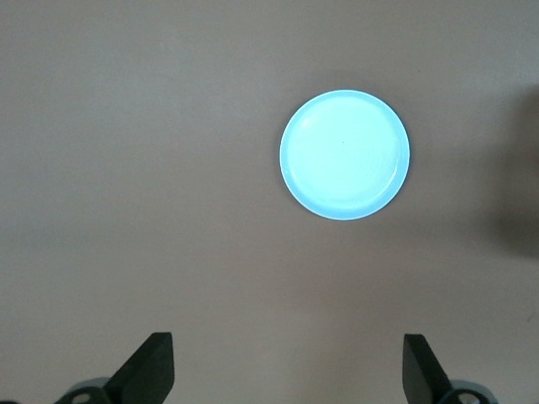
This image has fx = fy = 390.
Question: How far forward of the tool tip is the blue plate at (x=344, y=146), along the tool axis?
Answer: 41.7 centimetres

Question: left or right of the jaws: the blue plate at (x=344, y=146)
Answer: Right

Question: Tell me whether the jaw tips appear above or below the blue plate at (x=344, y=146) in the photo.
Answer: Below

